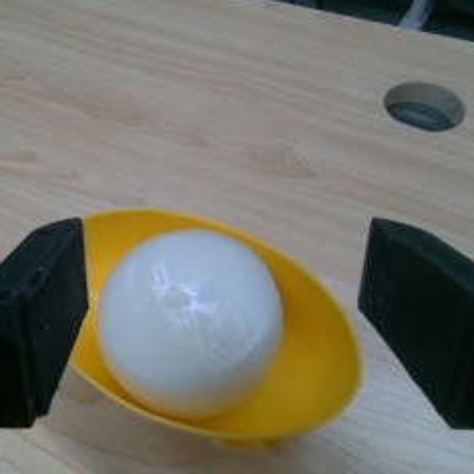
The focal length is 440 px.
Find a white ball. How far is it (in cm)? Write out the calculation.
Position in the image: (189, 322)
Edges: (189, 229), (189, 416)
Span in the image = 416 - 229 = 187 px
Physical span ≈ 6.5 cm
Depth = focal length * physical span / span in the image = 440 * 6.5 / 187 = 15.3 cm
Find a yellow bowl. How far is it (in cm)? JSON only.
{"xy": [306, 392], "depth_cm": 15.0}
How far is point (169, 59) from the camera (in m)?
0.336
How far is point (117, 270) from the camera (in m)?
0.158
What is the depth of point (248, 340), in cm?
14.0
